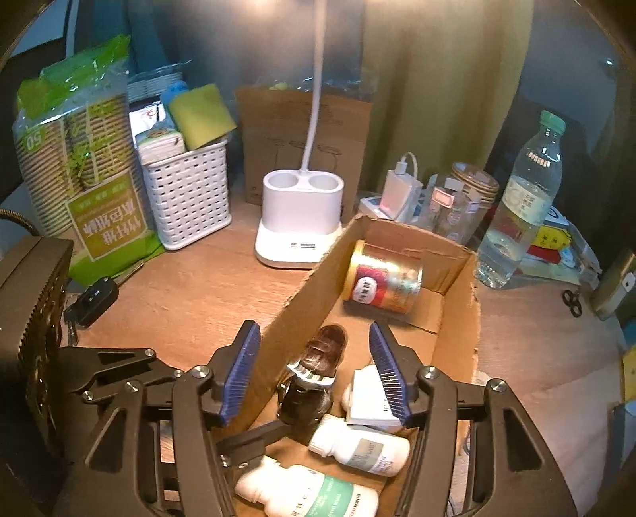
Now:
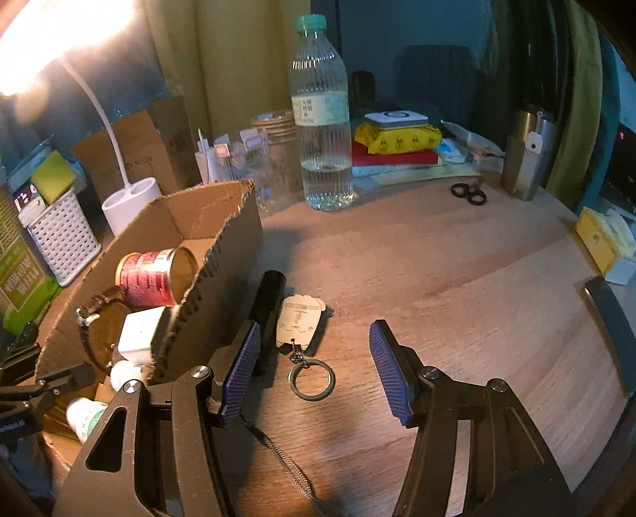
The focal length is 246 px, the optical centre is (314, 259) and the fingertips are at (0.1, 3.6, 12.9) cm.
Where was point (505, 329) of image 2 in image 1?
[567, 424]
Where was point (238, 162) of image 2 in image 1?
[454, 218]
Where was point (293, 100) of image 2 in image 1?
[516, 185]
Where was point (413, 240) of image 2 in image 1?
[539, 338]
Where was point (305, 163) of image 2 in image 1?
[491, 235]
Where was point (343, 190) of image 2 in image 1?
[507, 274]
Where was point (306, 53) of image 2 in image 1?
[543, 151]
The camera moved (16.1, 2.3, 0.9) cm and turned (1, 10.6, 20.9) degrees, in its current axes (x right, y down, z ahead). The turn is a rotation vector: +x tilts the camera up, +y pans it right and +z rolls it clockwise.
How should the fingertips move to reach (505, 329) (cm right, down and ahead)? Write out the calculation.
Match in image 1: (567, 424)
Lens distortion: too large to triangulate
Depth ~ 15.3 cm
Right of the camera ~ 15.9 cm
Down from the camera ~ 5.8 cm
From the fingertips = (right, down, depth) - fingertips = (15.9, 5.8, 15.3) - (0.1, 3.6, 12.9) = (15.8, 2.2, 2.4) cm
Between the fingers? no
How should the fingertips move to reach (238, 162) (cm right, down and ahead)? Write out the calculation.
Match in image 1: (454, 218)
Lens distortion: too large to triangulate
Depth ~ 24.0 cm
Right of the camera ~ -8.2 cm
Down from the camera ~ -10.5 cm
From the fingertips = (right, down, depth) - fingertips = (-8.2, -10.5, 24.0) - (0.1, 3.6, 12.9) = (-8.3, -14.1, 11.1) cm
Between the fingers? no
